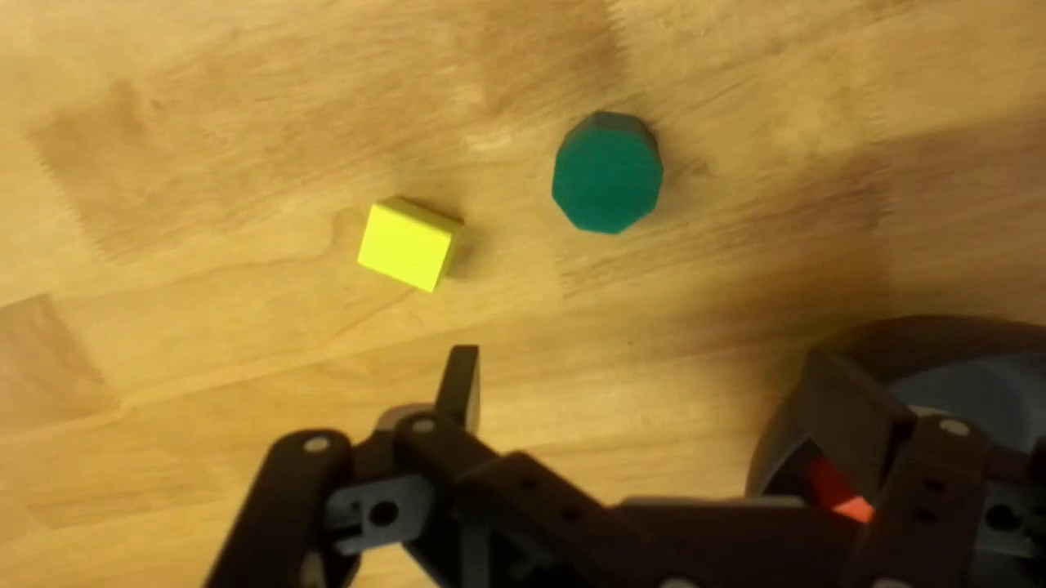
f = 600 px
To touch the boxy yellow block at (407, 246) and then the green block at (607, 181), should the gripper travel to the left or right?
right
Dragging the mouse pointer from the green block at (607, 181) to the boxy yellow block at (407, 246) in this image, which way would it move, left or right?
left
